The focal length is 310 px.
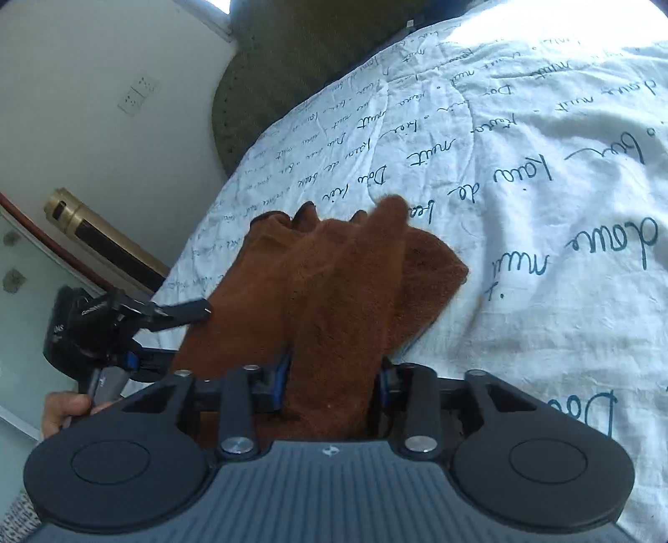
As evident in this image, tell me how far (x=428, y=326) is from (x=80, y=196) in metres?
1.395

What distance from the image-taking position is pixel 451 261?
0.145m

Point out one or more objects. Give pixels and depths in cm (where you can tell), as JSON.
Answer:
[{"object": "dark green pillow", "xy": [292, 75], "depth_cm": 95.2}, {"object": "brown garment", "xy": [334, 284]}, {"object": "bedsheet", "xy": [522, 167], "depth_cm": 15.0}, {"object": "gold cylinder", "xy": [96, 234], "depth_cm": 85.4}]

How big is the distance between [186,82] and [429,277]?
119.9cm

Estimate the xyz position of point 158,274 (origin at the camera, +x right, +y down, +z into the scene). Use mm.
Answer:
(-611, -18, 1004)

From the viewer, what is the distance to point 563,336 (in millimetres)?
90

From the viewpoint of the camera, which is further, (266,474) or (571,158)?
(571,158)

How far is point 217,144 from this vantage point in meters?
1.019

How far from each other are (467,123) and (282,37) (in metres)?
1.023

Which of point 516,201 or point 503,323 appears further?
point 516,201

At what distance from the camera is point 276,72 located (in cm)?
93.2

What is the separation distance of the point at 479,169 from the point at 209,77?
1137 mm

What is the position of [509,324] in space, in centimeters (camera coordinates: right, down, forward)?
(7.2, 1.8, 11.0)

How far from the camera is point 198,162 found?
1.065 m

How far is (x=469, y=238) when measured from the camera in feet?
0.509

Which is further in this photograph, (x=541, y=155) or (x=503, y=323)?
(x=541, y=155)

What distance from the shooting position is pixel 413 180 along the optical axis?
0.227 metres

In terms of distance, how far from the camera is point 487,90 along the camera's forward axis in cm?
22.1
